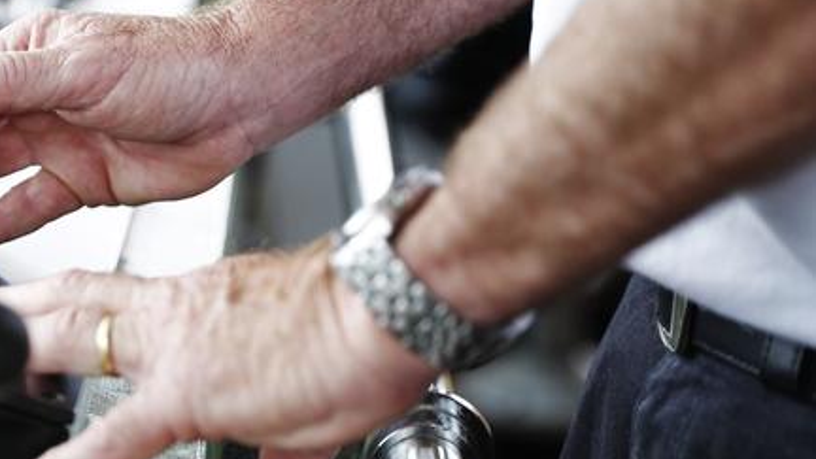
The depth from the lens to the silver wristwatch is 0.846 metres.
